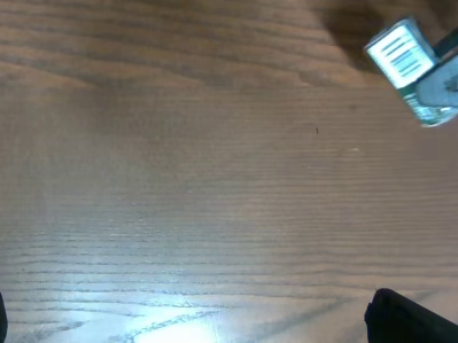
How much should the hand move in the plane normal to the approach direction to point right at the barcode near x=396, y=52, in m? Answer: 0.132 right and 0.043 up
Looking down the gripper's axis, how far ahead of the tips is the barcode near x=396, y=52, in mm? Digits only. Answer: 171
